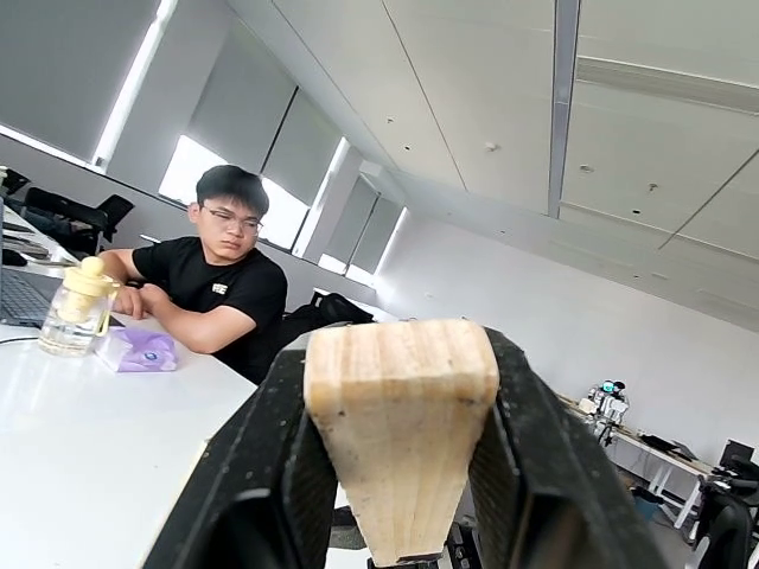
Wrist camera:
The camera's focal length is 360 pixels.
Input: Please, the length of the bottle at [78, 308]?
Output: ~18.5 centimetres
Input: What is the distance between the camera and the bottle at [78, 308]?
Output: ~65.3 centimetres
